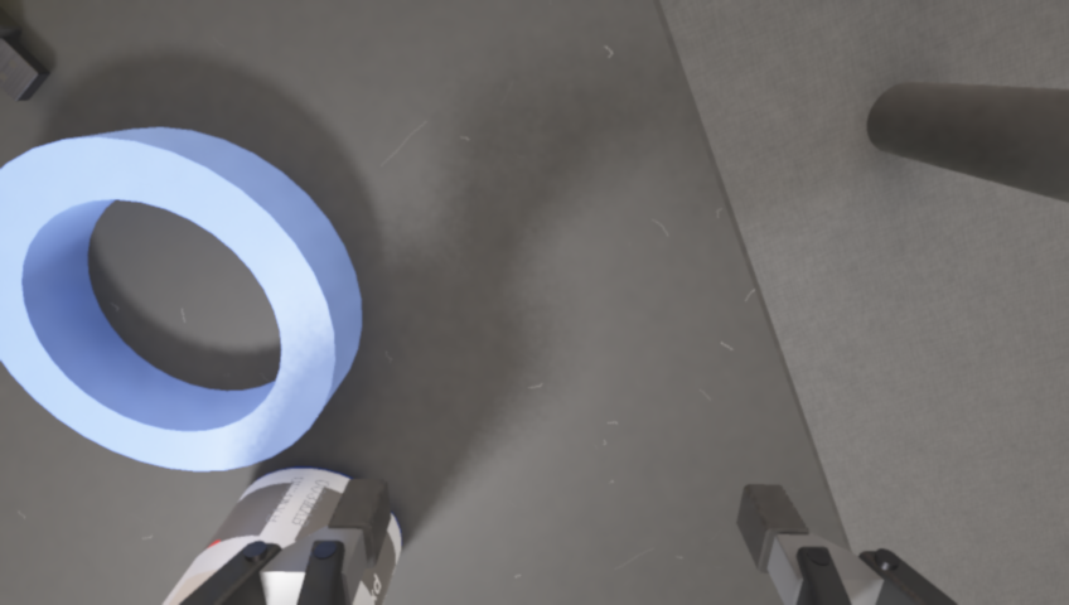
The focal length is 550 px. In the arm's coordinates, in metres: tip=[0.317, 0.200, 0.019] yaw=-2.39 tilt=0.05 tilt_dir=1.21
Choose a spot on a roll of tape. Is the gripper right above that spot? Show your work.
Roll of tape: pixel (91, 354)
Where the gripper would land: (564, 392)
Offset right in the picture ≈ -0.156 m
Offset up in the picture ≈ 0.017 m
Picture right, in the arm's axes = (cos(yaw), sin(yaw)) = (cos(-2.39), sin(-2.39)) = (-0.731, -0.683)
Picture up, in the arm's axes = (-sin(yaw), cos(yaw)) = (0.683, -0.731)
Move = offset right · picture right + offset up · picture up = -0.156 · (-0.731, -0.683) + 0.017 · (0.683, -0.731) = (0.126, 0.094) m
Goal = tip + move = (0.317, 0.200) + (0.126, 0.094) = (0.443, 0.294) m
Length of the move = √(0.126² + 0.094²) = 0.157 m
Lined up (within 0.02 m)? 0.157 ≥ 0.02, so no
